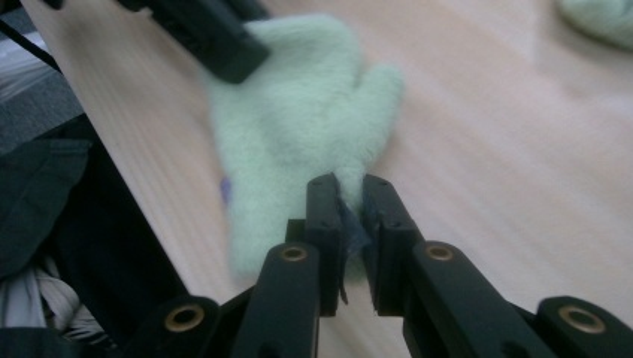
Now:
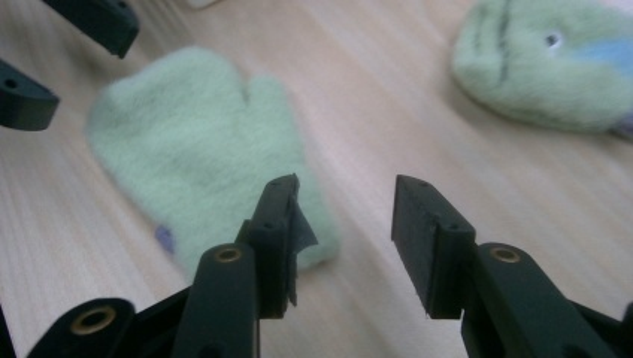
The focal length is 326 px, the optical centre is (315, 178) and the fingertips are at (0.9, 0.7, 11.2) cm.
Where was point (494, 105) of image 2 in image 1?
[618, 35]
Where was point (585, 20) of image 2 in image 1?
out of view
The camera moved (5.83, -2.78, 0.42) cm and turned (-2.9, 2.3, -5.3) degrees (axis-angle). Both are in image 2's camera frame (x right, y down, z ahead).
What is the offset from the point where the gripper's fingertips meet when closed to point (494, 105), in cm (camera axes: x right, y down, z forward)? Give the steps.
Match in image 1: (618, 35)
Lens distortion: small
Corrected for the turn = (618, 35) rotated by (2.9, -2.3, 5.3) degrees = (613, 48)
Disparity in x = 613 - 494 = 119 px
Pixels from centre = 613 - 315 = 298 px
Depth = (focal length * move right - pixels from centre * move ahead) / disparity = (326 * 5.83 - 298 * 0.42) / 119 = (1900.58 - 125.16) / 119 = 1775.42 / 119 = 14.9 cm
Right of the camera = (x - centre x) * depth / focal length = (494 - 315) * 14.9 / 326 = 8.2 cm
Down from the camera = (y - centre y) * depth / focal length = (105 - 178) * 14.9 / 326 = -3.3 cm
From the fingertips = (right, down, depth) - fingertips = (8.2, -3.3, 14.9) - (0.9, 0.7, 11.2) = (7.3, -4.0, 3.7) cm
Between the fingers? no
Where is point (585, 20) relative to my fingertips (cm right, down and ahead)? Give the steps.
Match in image 1: out of view, so can't triangulate
Estimated depth: about 14.8 cm
Right of the camera: about 12.4 cm
Down from the camera: about -7.3 cm
From the fingertips = (right, down, depth) - fingertips = (12.4, -7.3, 14.8) - (0.9, 0.7, 11.2) = (11.5, -8.0, 3.6) cm
Between the fingers? no
